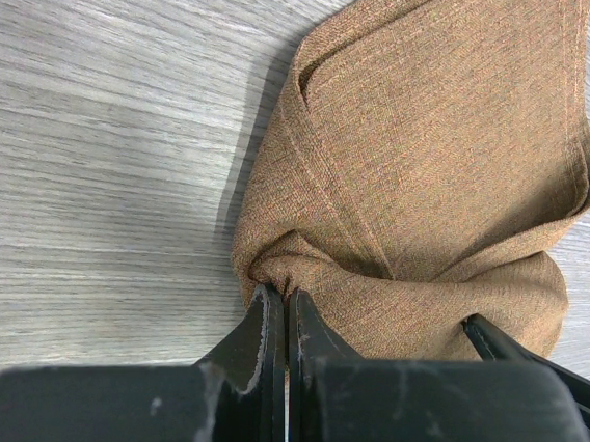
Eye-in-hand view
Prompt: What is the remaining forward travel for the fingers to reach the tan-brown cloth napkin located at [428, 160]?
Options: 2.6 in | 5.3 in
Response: 2.6 in

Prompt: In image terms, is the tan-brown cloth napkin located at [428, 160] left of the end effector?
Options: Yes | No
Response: No

